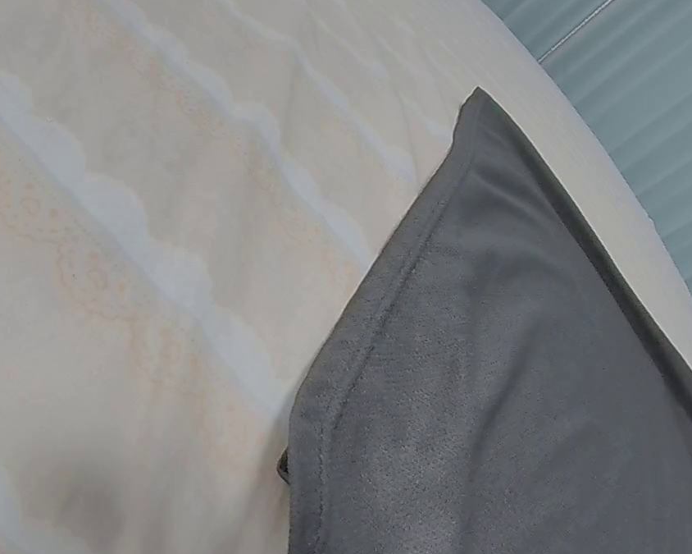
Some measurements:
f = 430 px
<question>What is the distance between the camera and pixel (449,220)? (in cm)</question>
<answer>22.5 centimeters</answer>
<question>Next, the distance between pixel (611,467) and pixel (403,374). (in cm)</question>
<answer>17.7 centimeters</answer>
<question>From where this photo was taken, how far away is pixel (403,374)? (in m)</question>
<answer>0.151 meters</answer>
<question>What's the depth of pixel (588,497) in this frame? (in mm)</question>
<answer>193 millimeters</answer>
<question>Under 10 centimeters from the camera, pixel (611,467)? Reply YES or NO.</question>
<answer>NO</answer>
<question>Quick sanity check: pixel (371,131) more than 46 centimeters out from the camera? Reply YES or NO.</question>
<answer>NO</answer>
